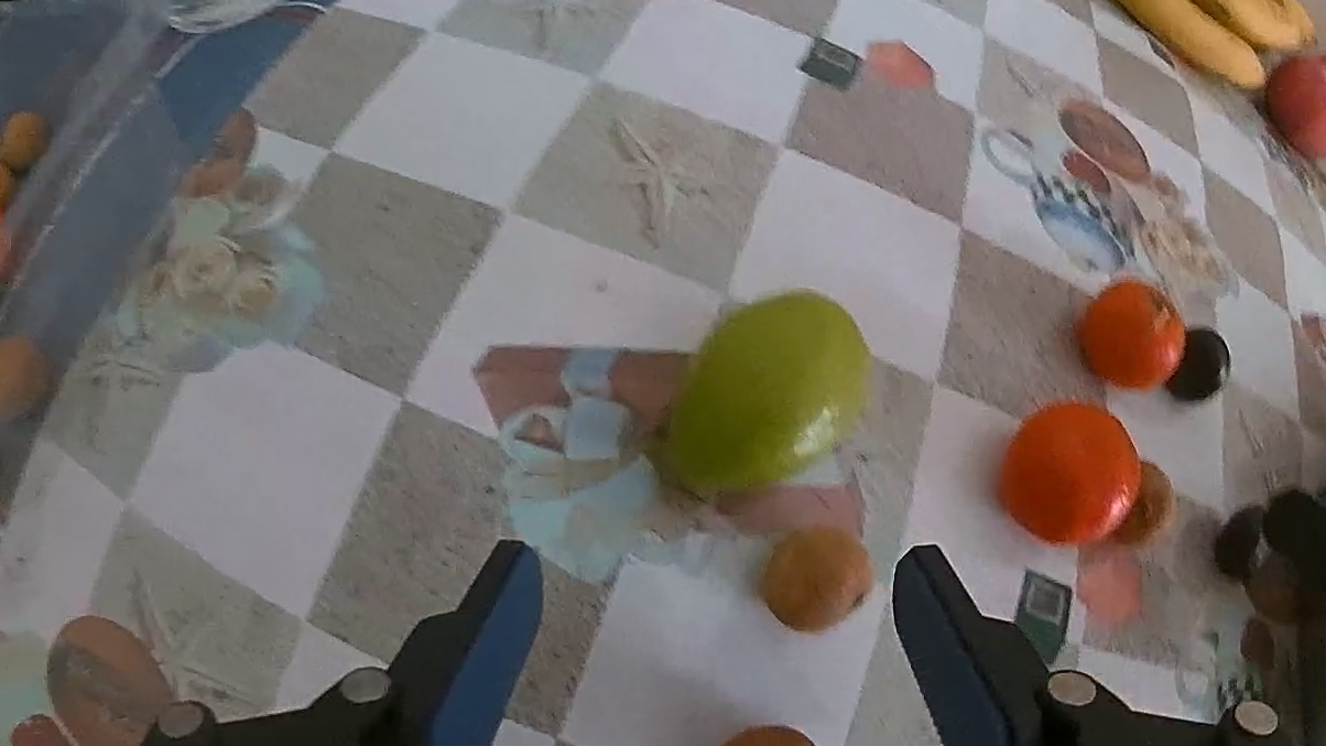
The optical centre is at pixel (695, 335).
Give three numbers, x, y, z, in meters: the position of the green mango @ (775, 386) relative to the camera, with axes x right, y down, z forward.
(0.014, 0.003, 0.144)
